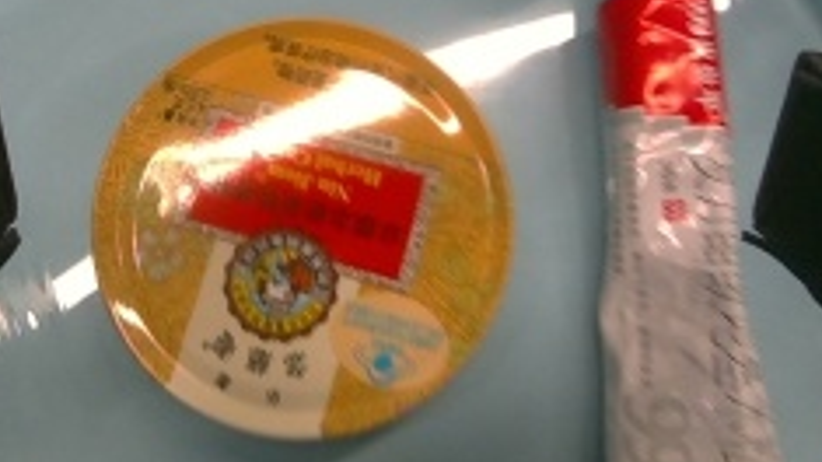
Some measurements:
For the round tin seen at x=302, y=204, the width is 68mm.
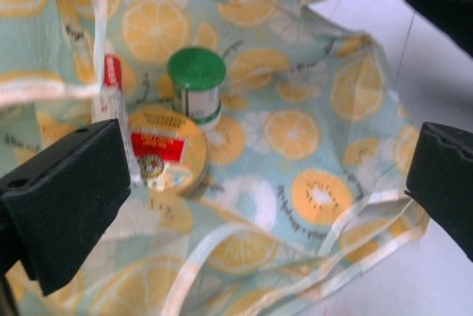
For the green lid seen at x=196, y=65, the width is 38mm.
